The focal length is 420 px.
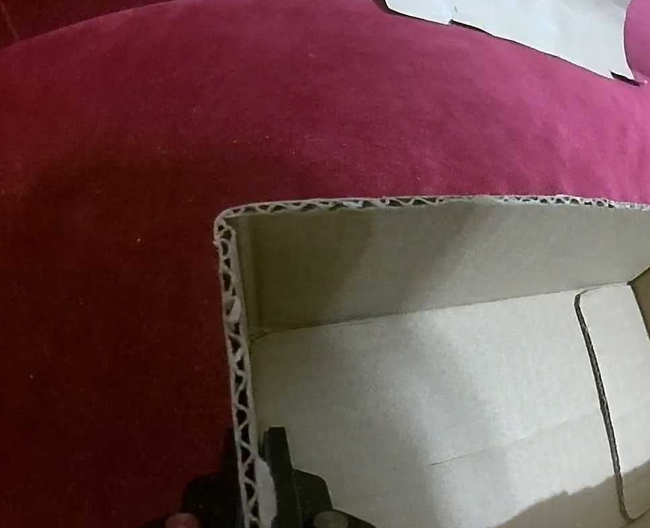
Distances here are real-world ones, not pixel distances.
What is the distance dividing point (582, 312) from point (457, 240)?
100 mm

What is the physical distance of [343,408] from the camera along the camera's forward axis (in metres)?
0.129

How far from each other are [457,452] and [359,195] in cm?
10.7

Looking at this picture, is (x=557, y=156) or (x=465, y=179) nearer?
(x=465, y=179)

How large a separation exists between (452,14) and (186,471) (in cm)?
33.9

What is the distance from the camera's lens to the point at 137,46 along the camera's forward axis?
0.221 metres

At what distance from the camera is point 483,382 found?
0.460 feet

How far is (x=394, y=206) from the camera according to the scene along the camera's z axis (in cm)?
9.0

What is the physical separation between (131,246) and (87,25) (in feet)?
0.731

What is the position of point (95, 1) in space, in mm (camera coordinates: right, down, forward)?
(-168, -223, 250)

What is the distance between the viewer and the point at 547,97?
0.810 feet

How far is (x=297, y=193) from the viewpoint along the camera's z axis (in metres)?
0.171

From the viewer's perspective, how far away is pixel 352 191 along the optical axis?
6.90 inches

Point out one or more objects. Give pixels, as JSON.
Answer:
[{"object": "open cardboard box", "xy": [460, 202]}]

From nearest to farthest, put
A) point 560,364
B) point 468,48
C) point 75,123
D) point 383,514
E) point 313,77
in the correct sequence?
point 383,514 → point 560,364 → point 75,123 → point 313,77 → point 468,48

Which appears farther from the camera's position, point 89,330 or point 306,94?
point 306,94

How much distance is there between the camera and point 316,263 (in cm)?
10.5

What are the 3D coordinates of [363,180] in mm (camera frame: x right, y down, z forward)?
(17, -36, 179)
